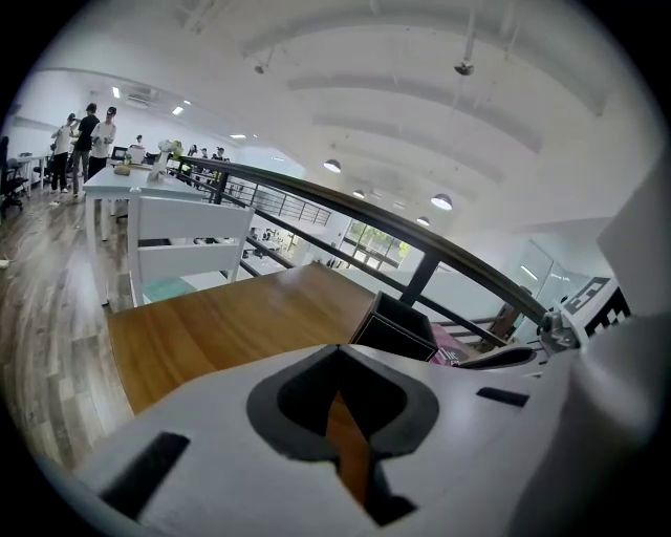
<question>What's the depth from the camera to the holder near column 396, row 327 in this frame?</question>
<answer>Approx. 6.2 inches</answer>
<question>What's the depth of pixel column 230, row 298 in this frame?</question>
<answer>Approx. 9.7 inches</answer>
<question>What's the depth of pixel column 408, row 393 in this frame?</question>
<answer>Approx. 1.9 inches</answer>
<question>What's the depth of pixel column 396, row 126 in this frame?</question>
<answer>Approx. 105.2 inches</answer>
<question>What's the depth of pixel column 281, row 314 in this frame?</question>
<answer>Approx. 10.8 inches</answer>
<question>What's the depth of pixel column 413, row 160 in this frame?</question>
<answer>Approx. 132.9 inches</answer>
